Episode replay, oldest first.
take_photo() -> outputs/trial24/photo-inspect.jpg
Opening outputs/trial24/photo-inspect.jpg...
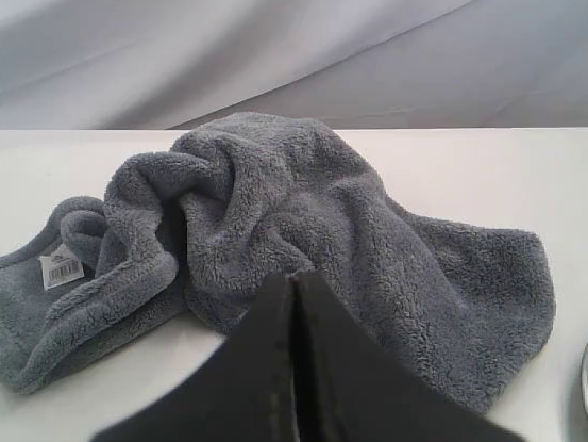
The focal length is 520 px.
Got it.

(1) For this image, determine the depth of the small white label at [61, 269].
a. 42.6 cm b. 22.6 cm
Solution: a.
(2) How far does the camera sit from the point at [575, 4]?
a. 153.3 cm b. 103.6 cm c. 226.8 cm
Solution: b.
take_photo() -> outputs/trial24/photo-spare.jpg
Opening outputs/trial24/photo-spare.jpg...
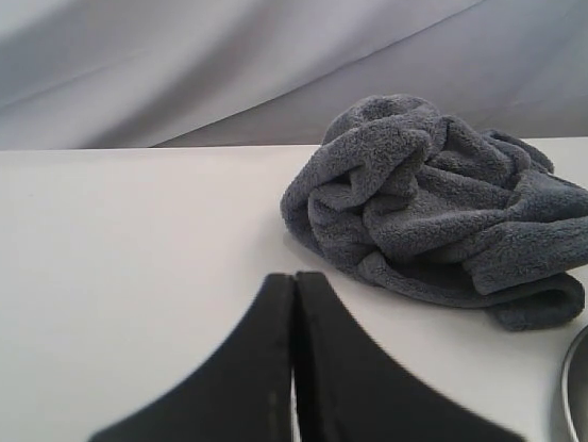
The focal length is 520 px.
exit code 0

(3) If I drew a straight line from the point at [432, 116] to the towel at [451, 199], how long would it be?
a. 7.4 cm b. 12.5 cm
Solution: a.
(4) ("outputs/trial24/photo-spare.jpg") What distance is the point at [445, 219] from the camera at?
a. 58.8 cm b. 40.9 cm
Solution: b.
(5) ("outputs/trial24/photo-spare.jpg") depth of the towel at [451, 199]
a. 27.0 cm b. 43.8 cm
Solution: b.
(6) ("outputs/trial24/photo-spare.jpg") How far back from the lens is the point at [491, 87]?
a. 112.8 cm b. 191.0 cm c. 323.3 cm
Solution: a.
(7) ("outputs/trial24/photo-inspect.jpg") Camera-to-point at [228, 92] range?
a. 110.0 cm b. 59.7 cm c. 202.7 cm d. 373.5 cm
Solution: a.
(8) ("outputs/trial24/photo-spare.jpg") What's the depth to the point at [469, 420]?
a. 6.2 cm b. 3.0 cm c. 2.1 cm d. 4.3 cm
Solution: a.
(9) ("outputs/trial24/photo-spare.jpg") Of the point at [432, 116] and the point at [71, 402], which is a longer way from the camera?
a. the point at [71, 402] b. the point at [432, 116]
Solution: b.
